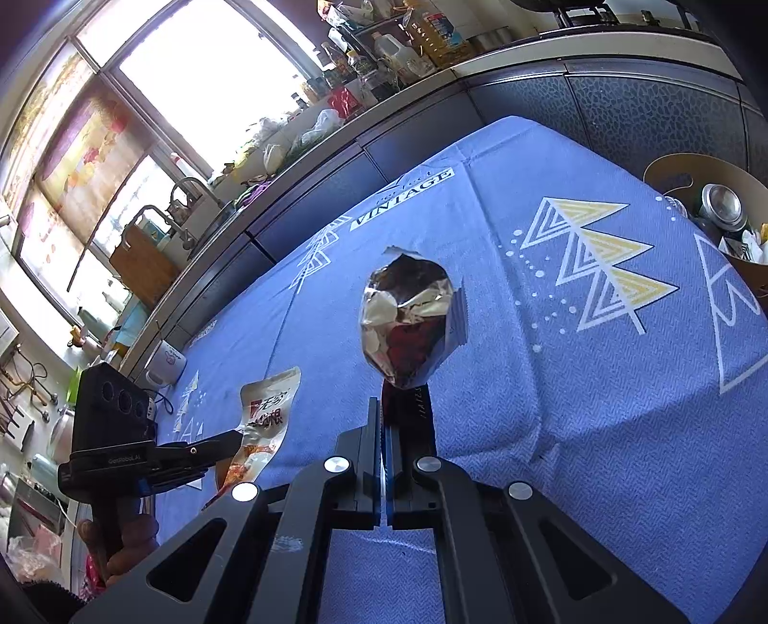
Relative to the white cup, is steering to the right a move toward or away from it?
away from
Suppose a light puff of air blows the white cup slightly toward the camera's right. Do the white cup and the dark foil-lined wrapper end up further apart or closer together?
closer together
If the white cup and the dark foil-lined wrapper swapped places, would the white cup look smaller to the camera afterward?
no
Assuming they are the same real size, which would fill more of this camera's frame, the dark foil-lined wrapper or the white cup?
the dark foil-lined wrapper
